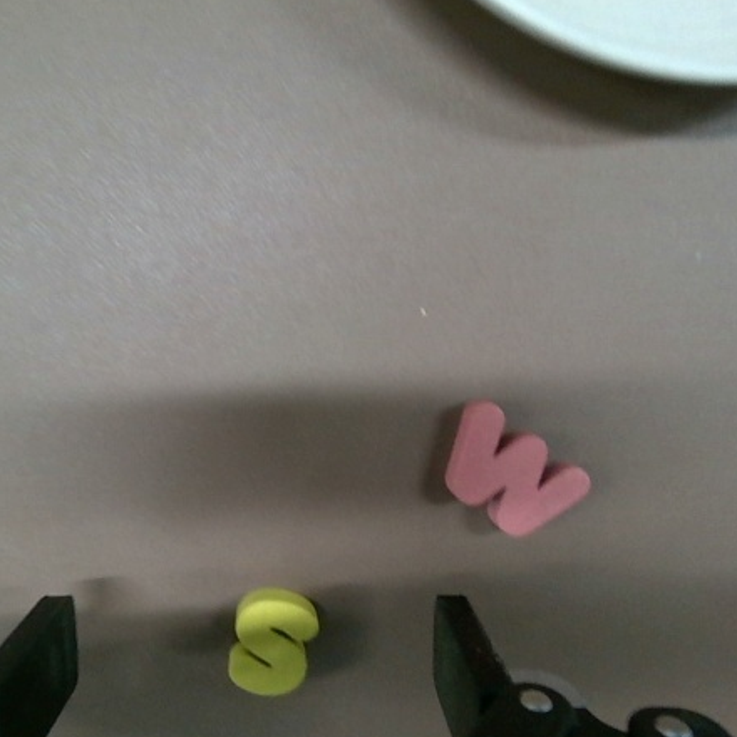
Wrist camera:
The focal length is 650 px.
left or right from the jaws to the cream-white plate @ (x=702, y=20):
right
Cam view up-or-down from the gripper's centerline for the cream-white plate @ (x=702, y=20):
up
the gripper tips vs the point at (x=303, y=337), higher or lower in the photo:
lower
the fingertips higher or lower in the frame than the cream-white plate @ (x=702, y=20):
lower
